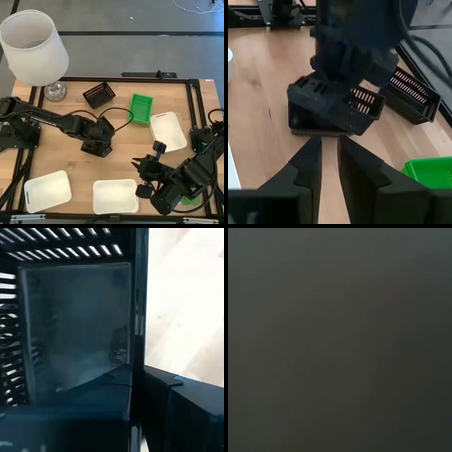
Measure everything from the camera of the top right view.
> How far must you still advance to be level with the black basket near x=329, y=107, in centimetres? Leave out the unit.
16.3
